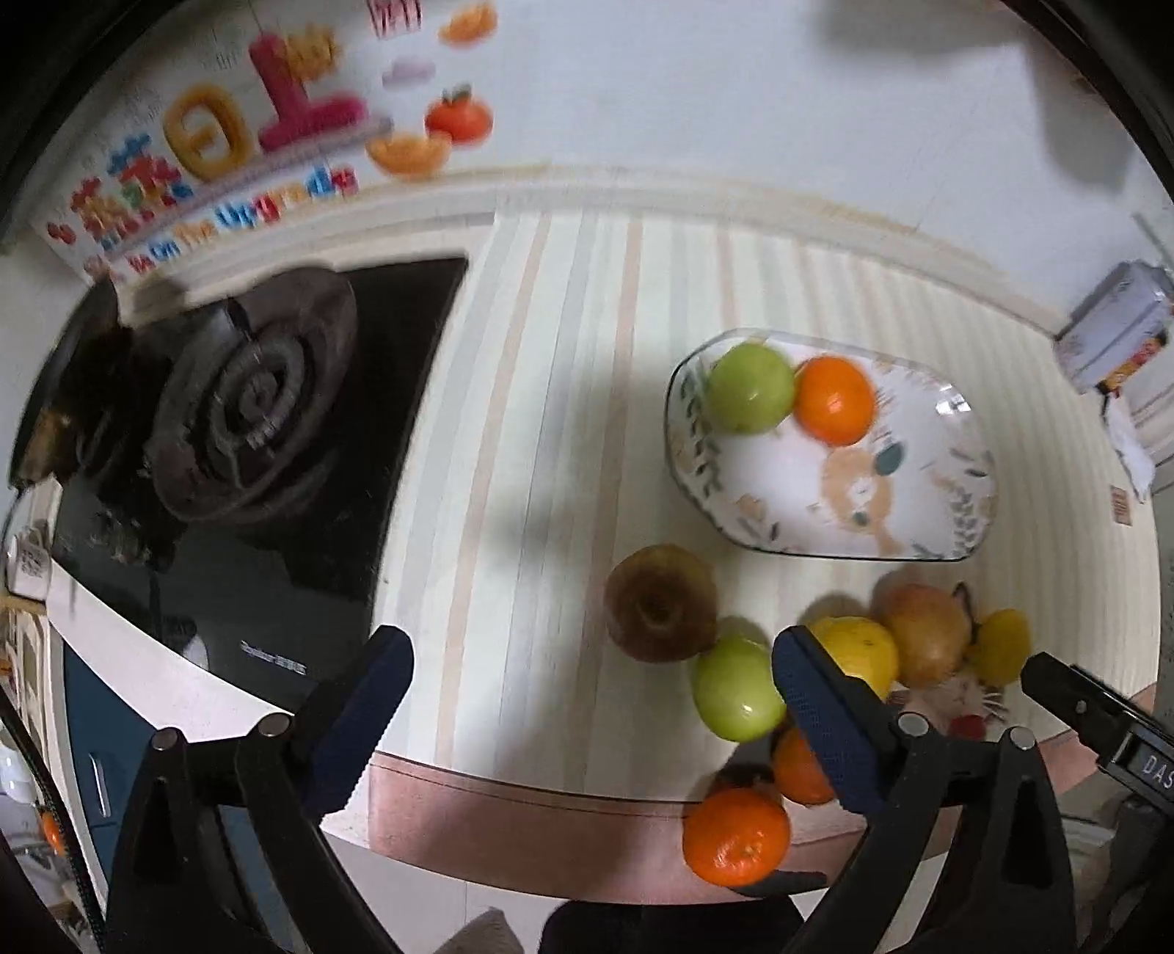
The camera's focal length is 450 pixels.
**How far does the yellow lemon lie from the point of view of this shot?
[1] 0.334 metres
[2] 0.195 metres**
2

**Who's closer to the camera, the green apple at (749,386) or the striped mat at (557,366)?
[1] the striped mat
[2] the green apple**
2

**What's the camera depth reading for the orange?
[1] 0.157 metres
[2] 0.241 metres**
2

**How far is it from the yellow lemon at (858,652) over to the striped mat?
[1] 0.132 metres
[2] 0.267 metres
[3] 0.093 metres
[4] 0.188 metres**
2

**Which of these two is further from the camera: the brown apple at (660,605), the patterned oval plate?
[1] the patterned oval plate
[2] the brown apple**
1

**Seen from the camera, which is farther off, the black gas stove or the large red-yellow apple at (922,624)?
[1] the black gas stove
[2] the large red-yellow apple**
1

